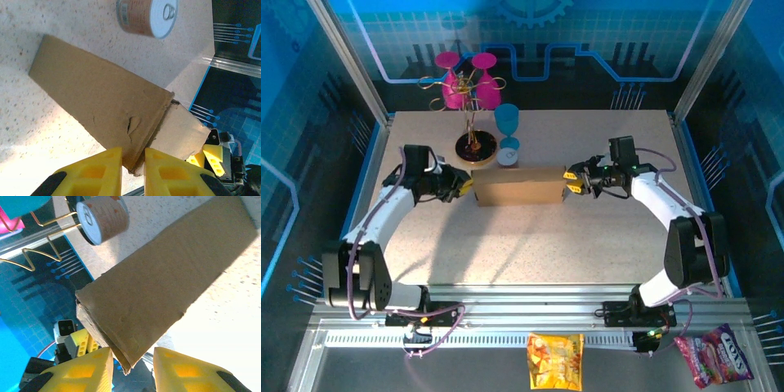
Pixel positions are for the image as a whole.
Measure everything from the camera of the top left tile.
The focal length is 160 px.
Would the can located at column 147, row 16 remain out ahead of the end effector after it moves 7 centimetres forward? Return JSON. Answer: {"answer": true}
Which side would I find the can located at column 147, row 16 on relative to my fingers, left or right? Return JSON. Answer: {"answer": "right"}
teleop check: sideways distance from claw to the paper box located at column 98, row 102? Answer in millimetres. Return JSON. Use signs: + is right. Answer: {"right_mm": -24}
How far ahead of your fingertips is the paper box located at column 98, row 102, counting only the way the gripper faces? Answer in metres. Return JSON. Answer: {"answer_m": 0.030}
